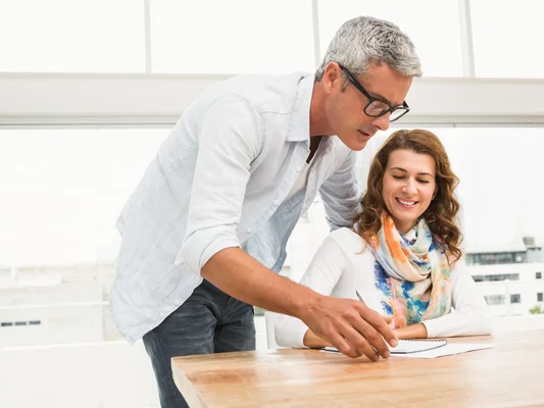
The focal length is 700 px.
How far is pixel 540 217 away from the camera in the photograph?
5591 millimetres

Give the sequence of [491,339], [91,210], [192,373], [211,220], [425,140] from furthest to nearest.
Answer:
1. [91,210]
2. [425,140]
3. [491,339]
4. [211,220]
5. [192,373]

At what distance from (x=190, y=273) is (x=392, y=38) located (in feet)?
2.02

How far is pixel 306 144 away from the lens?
1.43 m

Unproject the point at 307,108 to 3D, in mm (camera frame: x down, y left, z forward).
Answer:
(-192, -72, 1414)

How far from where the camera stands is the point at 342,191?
5.95ft

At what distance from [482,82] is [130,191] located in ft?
9.00

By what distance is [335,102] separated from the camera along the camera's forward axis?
142 centimetres

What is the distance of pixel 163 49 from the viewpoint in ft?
16.2

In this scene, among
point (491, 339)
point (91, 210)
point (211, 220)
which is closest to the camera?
point (211, 220)

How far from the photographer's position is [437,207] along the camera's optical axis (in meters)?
1.91

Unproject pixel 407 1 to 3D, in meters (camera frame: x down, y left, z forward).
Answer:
(-1.56, -1.05, 5.42)

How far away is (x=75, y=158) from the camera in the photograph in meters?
4.81

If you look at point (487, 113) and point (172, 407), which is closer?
point (172, 407)

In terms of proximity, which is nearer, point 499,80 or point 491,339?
point 491,339

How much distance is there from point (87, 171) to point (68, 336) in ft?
3.69

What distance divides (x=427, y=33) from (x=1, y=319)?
12.3 ft

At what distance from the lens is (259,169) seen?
1.42m

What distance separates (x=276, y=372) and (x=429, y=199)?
98 cm

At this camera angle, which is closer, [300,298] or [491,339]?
[300,298]

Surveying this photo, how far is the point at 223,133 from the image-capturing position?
50.2 inches

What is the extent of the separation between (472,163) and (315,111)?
4267mm

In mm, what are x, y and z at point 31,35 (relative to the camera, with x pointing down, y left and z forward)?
(-1160, 1655, 4817)
